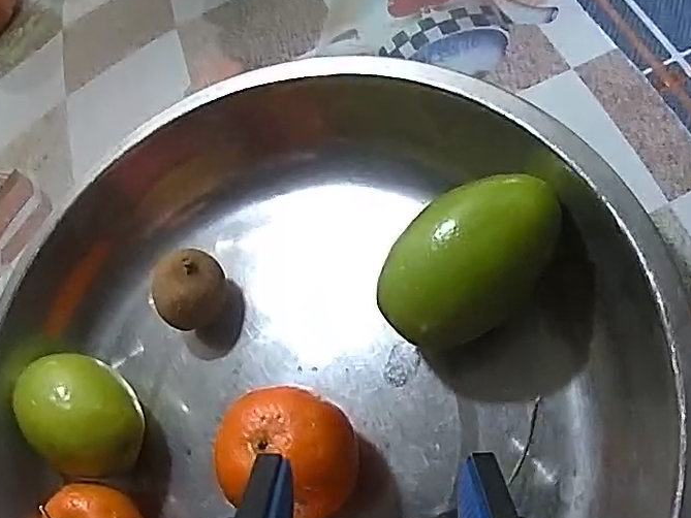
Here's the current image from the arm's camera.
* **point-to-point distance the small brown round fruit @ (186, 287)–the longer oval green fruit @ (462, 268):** 3.6 inches
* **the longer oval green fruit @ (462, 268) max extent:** 2.2 inches
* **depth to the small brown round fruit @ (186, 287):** 7.8 inches
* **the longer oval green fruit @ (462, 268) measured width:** 1.4 inches
